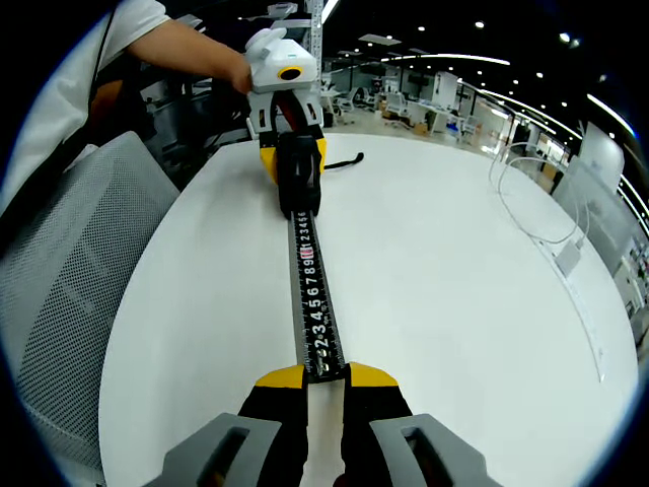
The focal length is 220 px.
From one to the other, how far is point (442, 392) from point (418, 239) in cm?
15.4

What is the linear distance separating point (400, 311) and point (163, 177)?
1.313 ft

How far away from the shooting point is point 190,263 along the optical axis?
18.2 cm

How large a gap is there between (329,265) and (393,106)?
4.846m

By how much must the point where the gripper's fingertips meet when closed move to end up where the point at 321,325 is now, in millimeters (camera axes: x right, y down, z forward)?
(-8, -18, 9)

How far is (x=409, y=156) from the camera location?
40.1 centimetres

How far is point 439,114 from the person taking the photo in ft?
9.857

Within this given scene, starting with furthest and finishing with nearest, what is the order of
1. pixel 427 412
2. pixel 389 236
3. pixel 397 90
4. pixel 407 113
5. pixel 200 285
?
pixel 397 90 → pixel 407 113 → pixel 389 236 → pixel 200 285 → pixel 427 412

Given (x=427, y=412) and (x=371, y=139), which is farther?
(x=371, y=139)

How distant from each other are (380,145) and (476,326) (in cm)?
43.0

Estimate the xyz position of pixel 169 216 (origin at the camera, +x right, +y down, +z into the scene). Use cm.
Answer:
(-22.2, -5.7, 23.8)

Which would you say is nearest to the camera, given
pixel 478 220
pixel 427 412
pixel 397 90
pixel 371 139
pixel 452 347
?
pixel 427 412

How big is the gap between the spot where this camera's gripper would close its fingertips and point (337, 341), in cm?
1.0

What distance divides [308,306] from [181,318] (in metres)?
0.109

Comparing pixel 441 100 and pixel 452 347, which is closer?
pixel 452 347

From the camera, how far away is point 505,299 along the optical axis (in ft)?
0.533

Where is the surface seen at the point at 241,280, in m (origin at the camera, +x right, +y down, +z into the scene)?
(-0.073, 0.020, 0.172)

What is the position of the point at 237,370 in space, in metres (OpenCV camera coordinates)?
(-0.061, 0.076, 0.121)

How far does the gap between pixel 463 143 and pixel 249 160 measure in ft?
14.895

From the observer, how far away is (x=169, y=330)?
0.434 feet

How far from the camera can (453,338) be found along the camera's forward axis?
140mm

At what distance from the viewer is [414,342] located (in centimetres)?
14.0

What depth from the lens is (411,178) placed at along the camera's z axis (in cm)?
32.2

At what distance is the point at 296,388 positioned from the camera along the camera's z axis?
7.7cm

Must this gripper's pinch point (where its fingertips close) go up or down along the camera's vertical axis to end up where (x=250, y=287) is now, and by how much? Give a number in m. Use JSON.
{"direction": "up", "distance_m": 0.037}

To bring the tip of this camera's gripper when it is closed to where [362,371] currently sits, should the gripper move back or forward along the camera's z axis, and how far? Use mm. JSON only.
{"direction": "back", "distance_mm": 33}

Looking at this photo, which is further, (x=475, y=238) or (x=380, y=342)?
(x=475, y=238)
